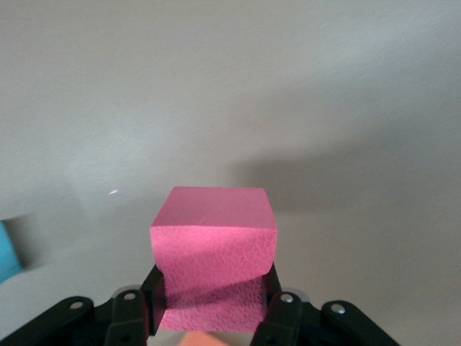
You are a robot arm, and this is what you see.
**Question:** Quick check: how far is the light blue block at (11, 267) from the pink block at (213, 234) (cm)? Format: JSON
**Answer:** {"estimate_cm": 29.4}

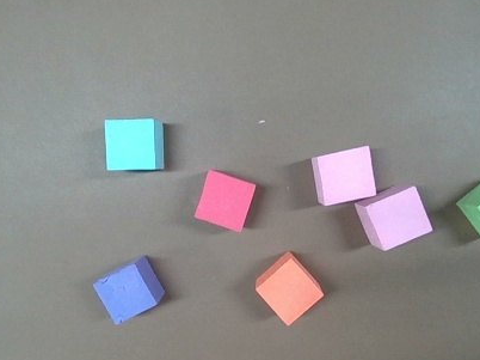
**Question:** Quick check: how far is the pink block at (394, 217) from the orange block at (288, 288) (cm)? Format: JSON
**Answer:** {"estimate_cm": 15.4}

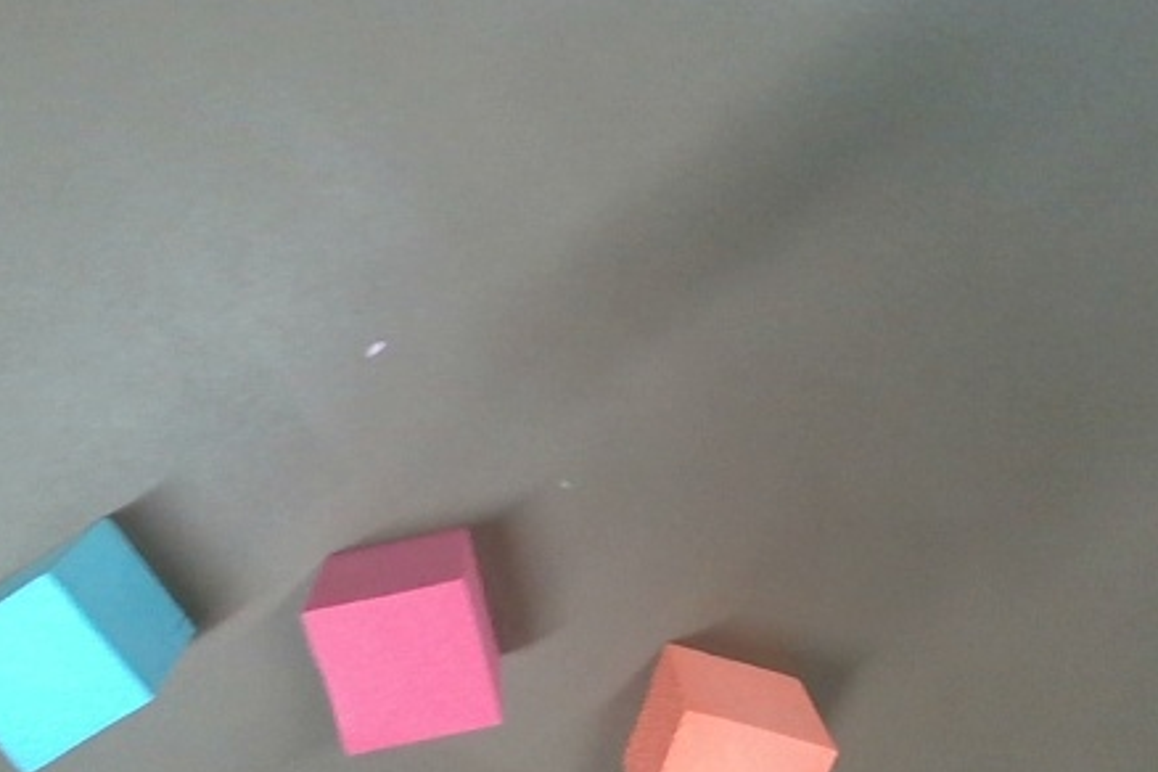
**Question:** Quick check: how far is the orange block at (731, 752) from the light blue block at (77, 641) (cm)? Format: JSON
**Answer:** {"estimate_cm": 24.1}

